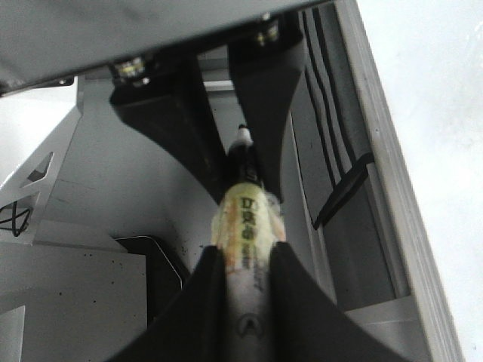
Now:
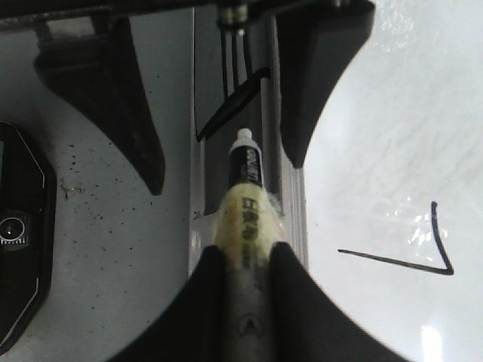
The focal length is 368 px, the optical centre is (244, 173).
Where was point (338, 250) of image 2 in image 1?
out of view
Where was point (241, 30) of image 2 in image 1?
moved
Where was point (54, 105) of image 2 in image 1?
[184, 212]
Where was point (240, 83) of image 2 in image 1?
[345, 170]
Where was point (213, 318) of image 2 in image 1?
on the gripper
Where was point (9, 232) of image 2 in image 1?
hidden
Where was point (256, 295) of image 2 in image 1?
moved
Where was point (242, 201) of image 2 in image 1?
moved
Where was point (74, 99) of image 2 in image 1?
moved
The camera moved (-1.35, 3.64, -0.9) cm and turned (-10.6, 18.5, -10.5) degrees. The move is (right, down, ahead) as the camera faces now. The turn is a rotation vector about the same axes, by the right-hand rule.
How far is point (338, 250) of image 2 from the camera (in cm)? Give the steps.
Same point in image 1: out of view, so can't triangulate
Depth ≈ 26.1 cm
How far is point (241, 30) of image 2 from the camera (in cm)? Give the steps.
Same point in image 1: it moved, so can't triangulate
Depth ≈ 11.2 cm
